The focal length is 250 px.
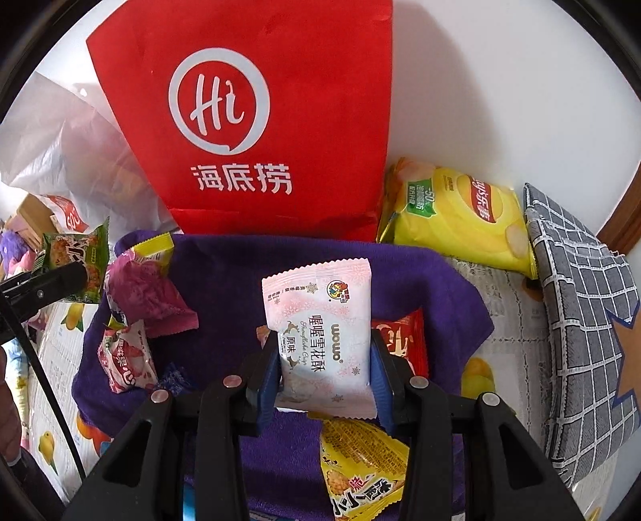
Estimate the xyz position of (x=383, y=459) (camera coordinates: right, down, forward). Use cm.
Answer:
(2.9, 9.3, 9.5)

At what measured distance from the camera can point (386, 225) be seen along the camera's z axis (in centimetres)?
21.2

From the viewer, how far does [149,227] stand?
0.814 feet

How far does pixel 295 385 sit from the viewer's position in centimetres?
9.8

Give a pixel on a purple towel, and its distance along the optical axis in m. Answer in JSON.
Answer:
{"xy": [248, 280], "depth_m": 0.223}

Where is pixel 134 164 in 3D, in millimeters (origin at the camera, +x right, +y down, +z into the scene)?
(-224, -127, 204)

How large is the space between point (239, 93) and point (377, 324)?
0.582 feet

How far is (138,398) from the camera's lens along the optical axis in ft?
0.512

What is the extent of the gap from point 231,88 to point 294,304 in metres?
0.134

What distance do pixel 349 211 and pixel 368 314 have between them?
99 mm

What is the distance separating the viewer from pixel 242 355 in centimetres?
18.6

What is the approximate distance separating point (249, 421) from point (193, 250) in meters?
0.206

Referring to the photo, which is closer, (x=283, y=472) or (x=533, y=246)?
(x=283, y=472)

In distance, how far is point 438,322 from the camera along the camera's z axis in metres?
0.165

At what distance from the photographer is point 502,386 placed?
0.152m

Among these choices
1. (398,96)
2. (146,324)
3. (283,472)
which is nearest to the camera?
(283,472)

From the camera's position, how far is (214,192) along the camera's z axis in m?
0.195

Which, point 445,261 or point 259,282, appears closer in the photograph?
point 445,261
